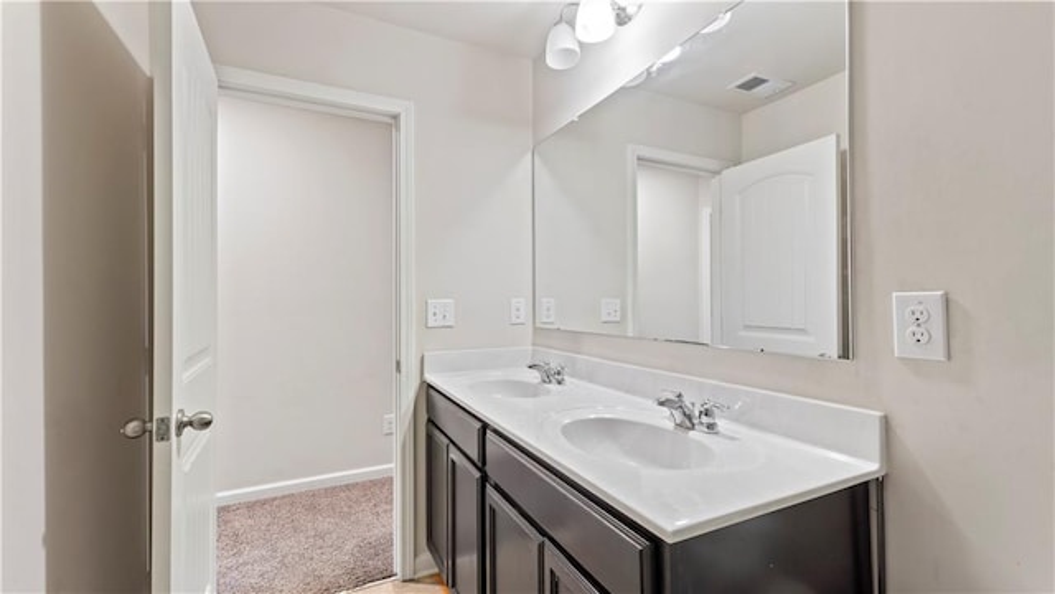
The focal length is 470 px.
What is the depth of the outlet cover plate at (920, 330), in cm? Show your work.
Endpoints: (920, 291), (920, 359)
Actual size: about 12.5 cm
Size in pixels = 359 - 291 = 68 px
Depth = focal length * actual size / size in pixels = 470 * 12.5 / 68 = 86.4 cm
